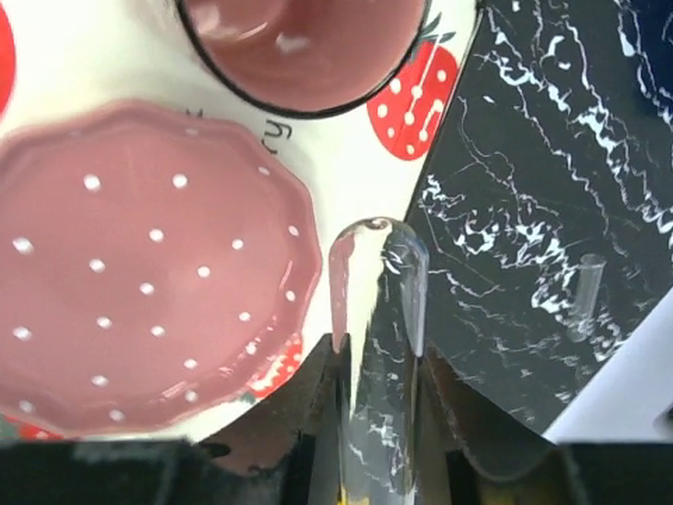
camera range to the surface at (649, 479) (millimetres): 31
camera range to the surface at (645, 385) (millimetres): 611
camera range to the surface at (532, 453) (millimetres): 68
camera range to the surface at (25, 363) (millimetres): 300
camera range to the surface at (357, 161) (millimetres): 345
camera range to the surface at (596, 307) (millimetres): 560
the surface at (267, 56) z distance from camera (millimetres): 219
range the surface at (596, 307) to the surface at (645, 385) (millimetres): 141
